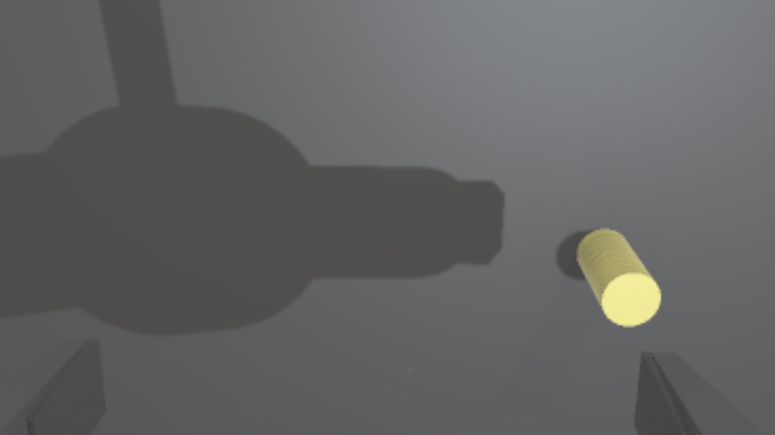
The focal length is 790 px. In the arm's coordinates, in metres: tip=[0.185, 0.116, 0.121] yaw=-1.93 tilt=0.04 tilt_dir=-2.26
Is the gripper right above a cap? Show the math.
Cap: pixel (617, 277)
Going straight down, the gripper lands at: (377, 213)
Error right in the picture ≈ 0.067 m
Error up in the picture ≈ -0.007 m
Picture right, in the arm's axes = (cos(yaw), sin(yaw)) = (cos(-1.93), sin(-1.93)) = (-0.352, -0.936)
Picture up, in the arm's axes = (-sin(yaw), cos(yaw)) = (0.936, -0.352)
Move = error right × picture right + error up × picture up = 0.067 × (-0.352, -0.936) + (-0.007) × (0.936, -0.352) = (-0.030, -0.060) m
New position = tip + move = (0.185, 0.116) + (-0.030, -0.060) = (0.155, 0.056) m
Distance to move = √((-0.030)² + (-0.060)²) = 0.067 m
Lined up (within 0.02 m)? 0.067 ≥ 0.02, so no
